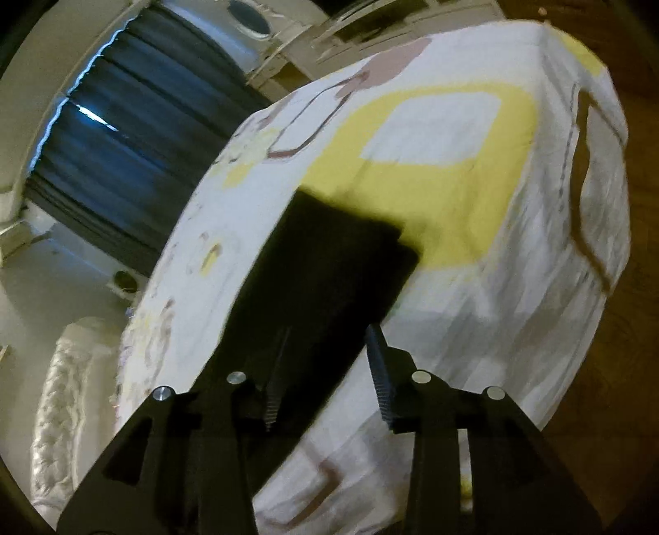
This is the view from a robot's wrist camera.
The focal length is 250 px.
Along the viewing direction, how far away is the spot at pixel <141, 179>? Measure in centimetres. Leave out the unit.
221.5

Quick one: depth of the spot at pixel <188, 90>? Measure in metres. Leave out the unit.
2.082

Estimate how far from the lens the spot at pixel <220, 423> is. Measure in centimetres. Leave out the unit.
5.5

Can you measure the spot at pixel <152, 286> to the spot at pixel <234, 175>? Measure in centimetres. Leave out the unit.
95.6

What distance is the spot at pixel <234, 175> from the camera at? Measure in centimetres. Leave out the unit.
59.9

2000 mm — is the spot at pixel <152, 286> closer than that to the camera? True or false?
true

